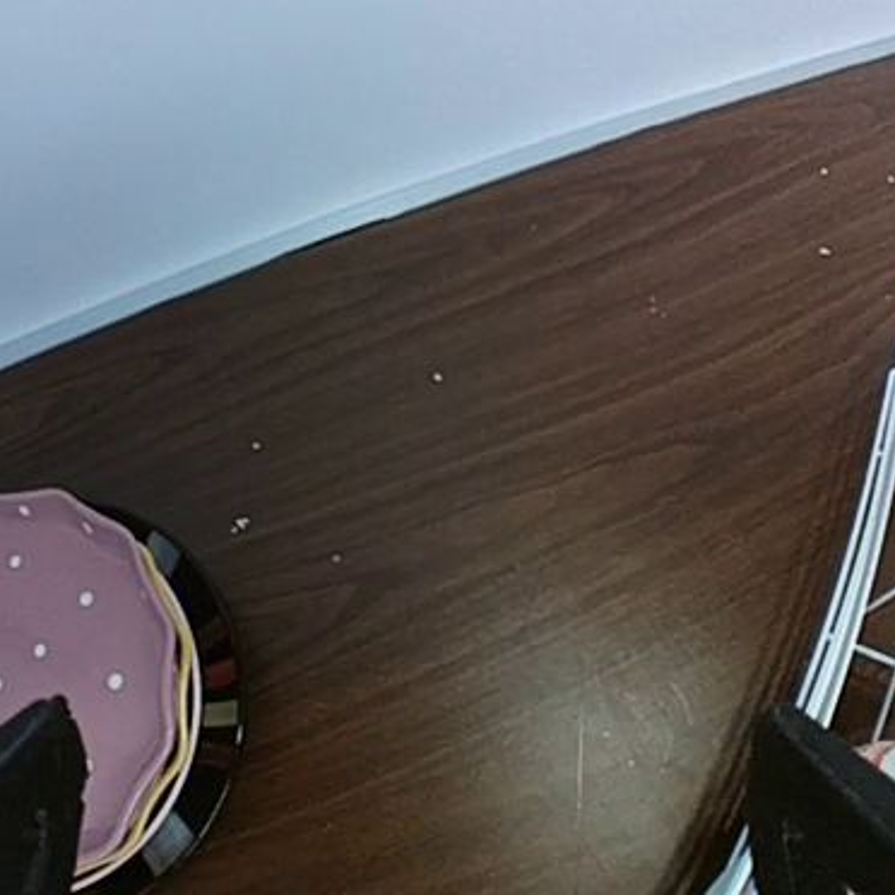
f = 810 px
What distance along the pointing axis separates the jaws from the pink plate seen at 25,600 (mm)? 200 mm
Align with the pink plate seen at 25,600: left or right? Left
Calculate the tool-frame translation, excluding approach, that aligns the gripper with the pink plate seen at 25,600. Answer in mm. Left by 185 mm; down by 168 mm
